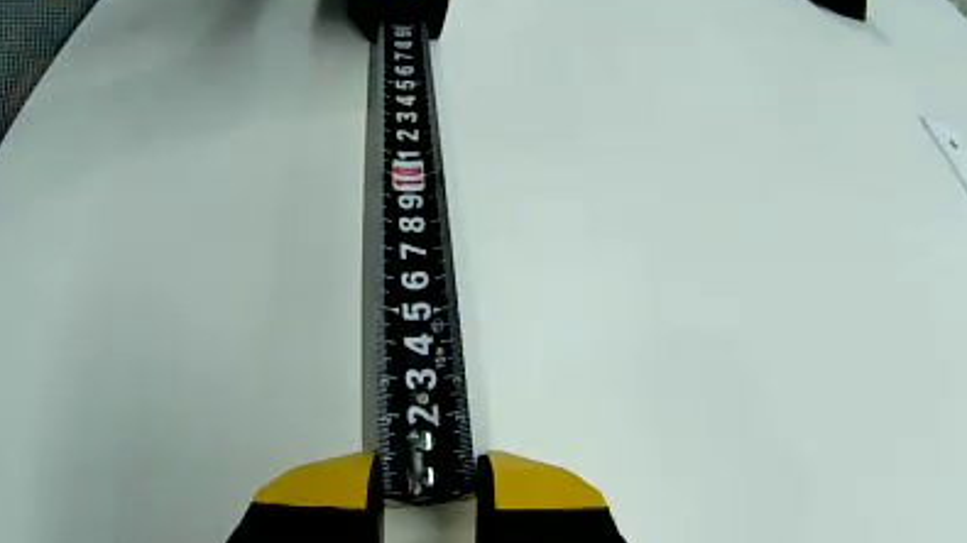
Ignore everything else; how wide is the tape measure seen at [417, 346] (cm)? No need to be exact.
2 centimetres

